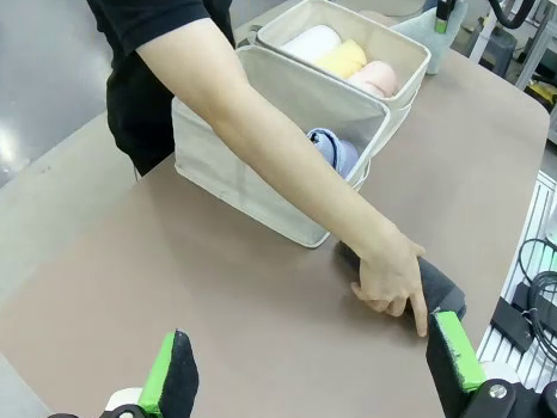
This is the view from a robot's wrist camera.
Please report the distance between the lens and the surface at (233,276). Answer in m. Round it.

0.61 m

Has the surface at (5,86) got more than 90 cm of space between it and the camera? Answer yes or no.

yes

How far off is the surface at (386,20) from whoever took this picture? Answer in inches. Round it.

43 in

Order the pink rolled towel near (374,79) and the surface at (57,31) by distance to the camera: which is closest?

the pink rolled towel near (374,79)

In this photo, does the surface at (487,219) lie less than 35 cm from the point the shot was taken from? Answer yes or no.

no

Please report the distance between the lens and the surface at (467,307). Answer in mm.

626 mm

